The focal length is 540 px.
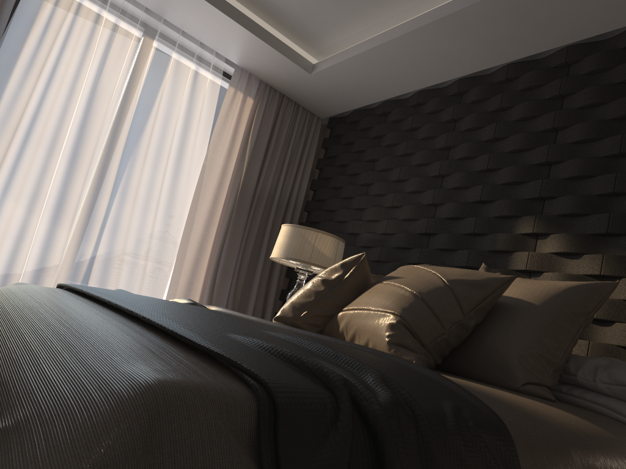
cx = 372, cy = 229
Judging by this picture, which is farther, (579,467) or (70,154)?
(70,154)

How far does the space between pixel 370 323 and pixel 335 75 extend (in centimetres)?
265

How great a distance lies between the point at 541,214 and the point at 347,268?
4.03 feet

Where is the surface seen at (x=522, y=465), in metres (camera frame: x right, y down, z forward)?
(0.30, 0.47, 1.08)

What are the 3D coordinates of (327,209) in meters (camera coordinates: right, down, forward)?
(-0.37, -0.16, 4.41)

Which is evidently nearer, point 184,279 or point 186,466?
point 186,466

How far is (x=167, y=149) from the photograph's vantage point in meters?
3.92

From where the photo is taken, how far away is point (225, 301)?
4.20m

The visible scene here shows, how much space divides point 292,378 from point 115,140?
3.35 meters

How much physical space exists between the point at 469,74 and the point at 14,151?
116 inches

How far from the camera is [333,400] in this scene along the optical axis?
2.68 feet

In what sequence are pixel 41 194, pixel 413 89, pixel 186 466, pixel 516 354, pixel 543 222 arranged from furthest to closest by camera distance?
pixel 413 89 > pixel 41 194 > pixel 543 222 > pixel 516 354 > pixel 186 466

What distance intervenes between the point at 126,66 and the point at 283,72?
3.69ft

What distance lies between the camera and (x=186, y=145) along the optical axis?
13.2 ft

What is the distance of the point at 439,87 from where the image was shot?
154 inches

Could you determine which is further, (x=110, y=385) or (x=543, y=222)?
(x=543, y=222)

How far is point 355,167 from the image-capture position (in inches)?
168

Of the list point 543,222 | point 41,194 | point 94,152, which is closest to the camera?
point 543,222

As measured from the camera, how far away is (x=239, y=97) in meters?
4.33

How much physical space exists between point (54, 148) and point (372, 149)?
7.05ft

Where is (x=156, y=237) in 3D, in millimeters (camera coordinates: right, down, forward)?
(-1581, 64, 3949)

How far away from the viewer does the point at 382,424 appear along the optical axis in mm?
817

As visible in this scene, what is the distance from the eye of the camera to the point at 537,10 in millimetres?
2782
